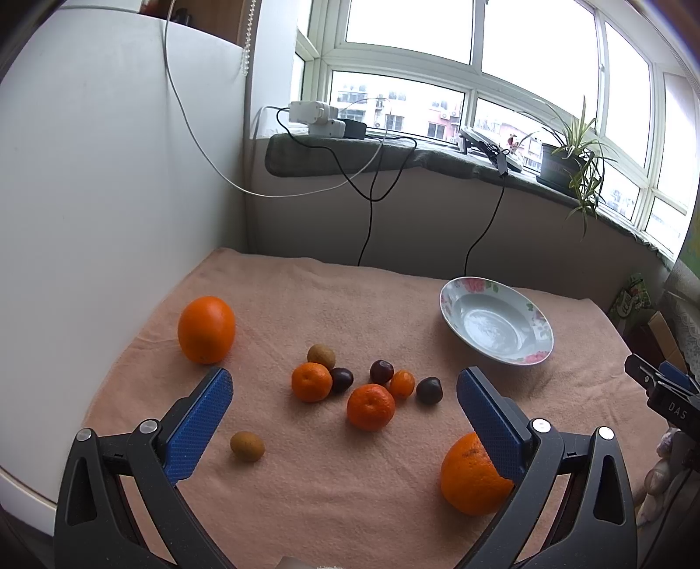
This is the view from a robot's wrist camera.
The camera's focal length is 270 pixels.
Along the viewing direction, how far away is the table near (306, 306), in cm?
34.7 cm

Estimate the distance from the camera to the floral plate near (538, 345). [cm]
28.5 cm

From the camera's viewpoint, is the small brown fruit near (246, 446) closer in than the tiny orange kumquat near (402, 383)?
yes

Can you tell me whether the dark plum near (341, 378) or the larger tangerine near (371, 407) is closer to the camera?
the larger tangerine

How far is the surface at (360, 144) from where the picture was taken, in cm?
45.7 cm

